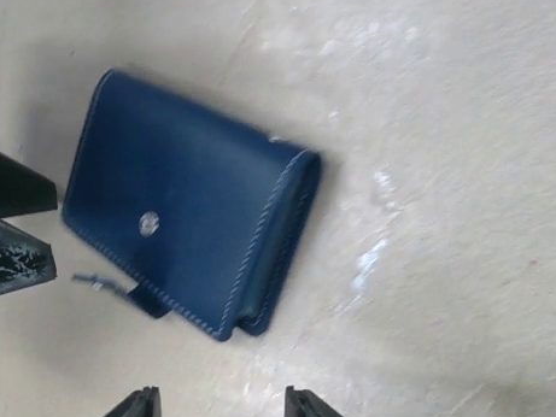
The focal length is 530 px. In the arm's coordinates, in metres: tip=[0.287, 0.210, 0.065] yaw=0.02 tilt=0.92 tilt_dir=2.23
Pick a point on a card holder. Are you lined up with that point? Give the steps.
Card holder: pixel (189, 235)
Going straight down, the gripper lands at: (315, 343)
Offset right in the picture ≈ -0.044 m
Offset up in the picture ≈ 0.039 m
Picture right, in the arm's axes = (cos(yaw), sin(yaw)) = (cos(0.02), sin(0.02)) = (1.000, 0.020)
Picture up, in the arm's axes = (-sin(yaw), cos(yaw)) = (-0.020, 1.000)
Move = offset right × picture right + offset up × picture up = -0.044 × (1.000, 0.020) + 0.039 × (-0.020, 1.000) = (-0.045, 0.038) m
New position = tip + move = (0.287, 0.210) + (-0.045, 0.038) = (0.242, 0.248) m
Distance to move = √((-0.045)² + 0.038²) = 0.059 m
Lined up (within 0.02 m)? 0.059 ≥ 0.02, so no
